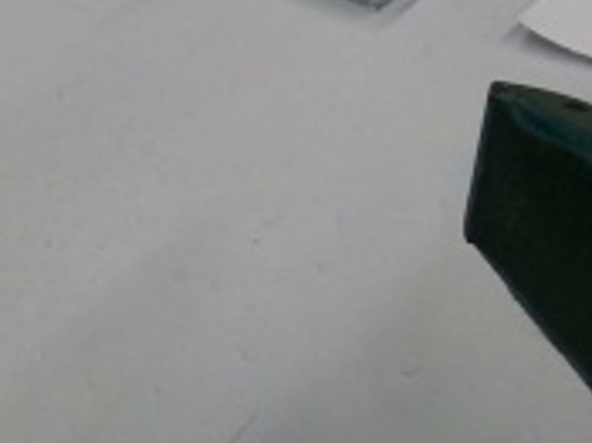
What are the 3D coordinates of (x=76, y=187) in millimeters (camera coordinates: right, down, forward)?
(-68, -10, 220)

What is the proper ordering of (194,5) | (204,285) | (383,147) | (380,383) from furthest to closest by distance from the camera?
(194,5)
(383,147)
(204,285)
(380,383)

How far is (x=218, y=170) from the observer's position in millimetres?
217

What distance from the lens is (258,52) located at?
0.248 metres

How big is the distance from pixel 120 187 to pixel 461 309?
0.103 metres

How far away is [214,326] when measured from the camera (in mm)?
186

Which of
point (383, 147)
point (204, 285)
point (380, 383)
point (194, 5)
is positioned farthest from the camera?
point (194, 5)

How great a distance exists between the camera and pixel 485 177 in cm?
10.6

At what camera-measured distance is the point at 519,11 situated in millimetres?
241

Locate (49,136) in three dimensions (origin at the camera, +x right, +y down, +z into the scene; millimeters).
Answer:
(-83, -28, 236)

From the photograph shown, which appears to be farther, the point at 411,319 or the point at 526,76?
the point at 526,76

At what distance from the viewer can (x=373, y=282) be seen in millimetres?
188

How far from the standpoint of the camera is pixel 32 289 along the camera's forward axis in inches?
7.84

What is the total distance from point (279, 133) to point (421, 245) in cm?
5.7

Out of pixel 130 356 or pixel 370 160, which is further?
pixel 370 160

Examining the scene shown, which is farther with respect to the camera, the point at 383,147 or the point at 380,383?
the point at 383,147

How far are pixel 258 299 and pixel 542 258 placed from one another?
3.99 inches

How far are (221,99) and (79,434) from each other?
114mm

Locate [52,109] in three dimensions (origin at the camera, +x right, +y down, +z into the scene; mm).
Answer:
(-85, -39, 244)

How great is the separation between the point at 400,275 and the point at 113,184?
3.54 inches

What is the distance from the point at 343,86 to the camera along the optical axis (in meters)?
0.232

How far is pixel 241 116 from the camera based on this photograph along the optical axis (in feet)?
0.754
